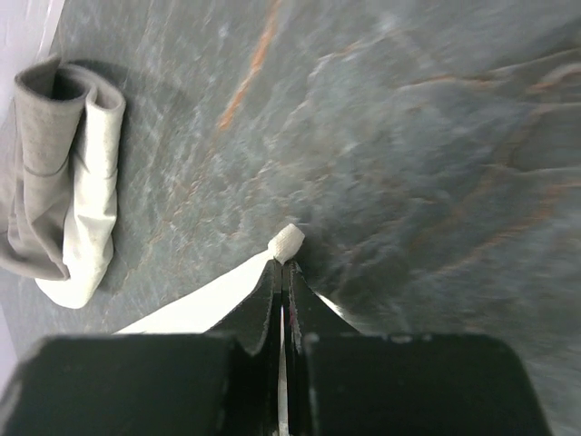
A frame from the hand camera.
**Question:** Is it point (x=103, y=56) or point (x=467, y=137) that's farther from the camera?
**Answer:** point (x=103, y=56)

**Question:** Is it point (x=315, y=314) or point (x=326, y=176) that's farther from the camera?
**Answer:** point (x=326, y=176)

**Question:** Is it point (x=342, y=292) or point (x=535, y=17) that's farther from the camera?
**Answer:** point (x=342, y=292)

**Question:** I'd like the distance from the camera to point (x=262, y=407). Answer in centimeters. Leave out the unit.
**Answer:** 6.0

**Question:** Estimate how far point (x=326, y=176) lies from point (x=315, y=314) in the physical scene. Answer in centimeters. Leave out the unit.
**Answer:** 6.1

